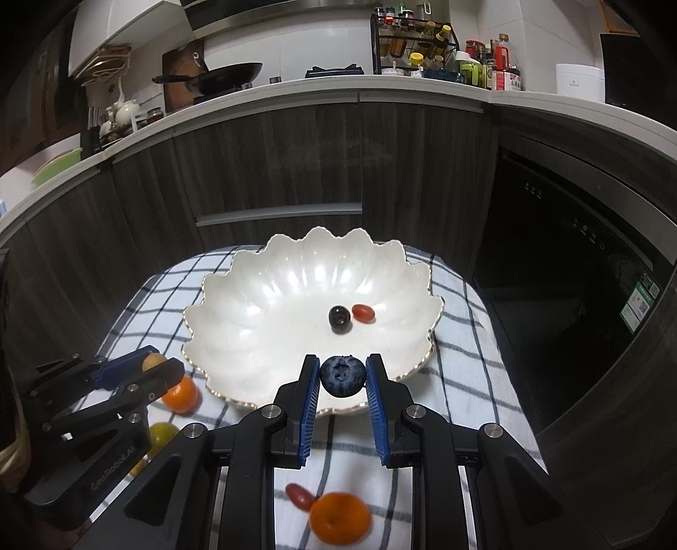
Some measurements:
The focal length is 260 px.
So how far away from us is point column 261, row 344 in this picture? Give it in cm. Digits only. 29.9
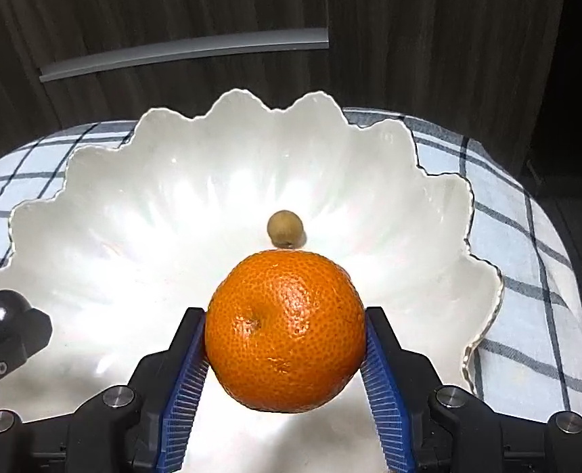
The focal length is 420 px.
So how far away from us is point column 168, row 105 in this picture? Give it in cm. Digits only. 75.2
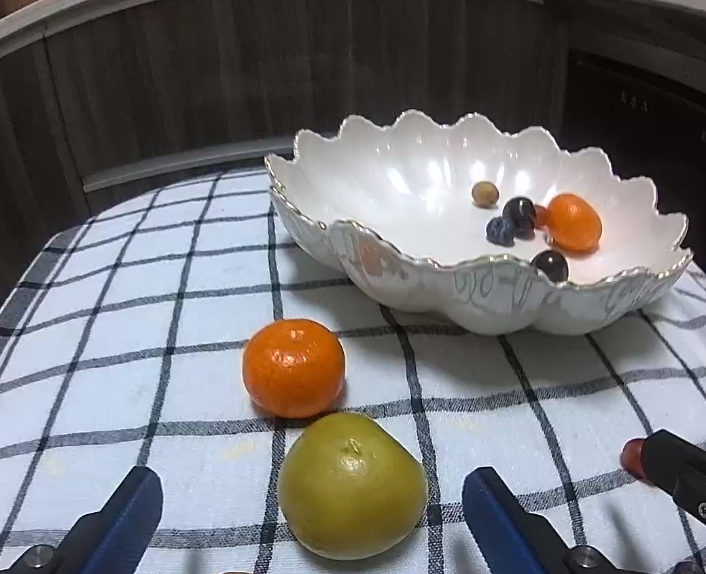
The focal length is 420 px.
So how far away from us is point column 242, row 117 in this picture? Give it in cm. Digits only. 70.6
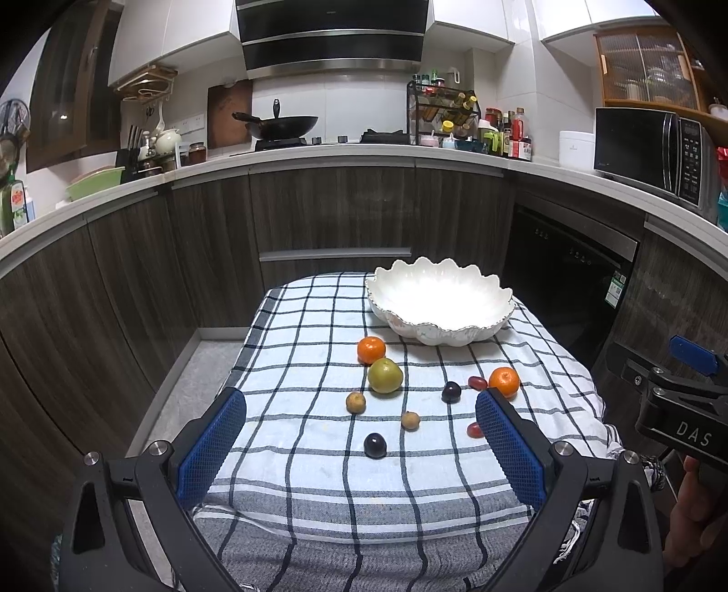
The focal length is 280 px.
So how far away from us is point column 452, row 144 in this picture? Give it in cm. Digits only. 100.3
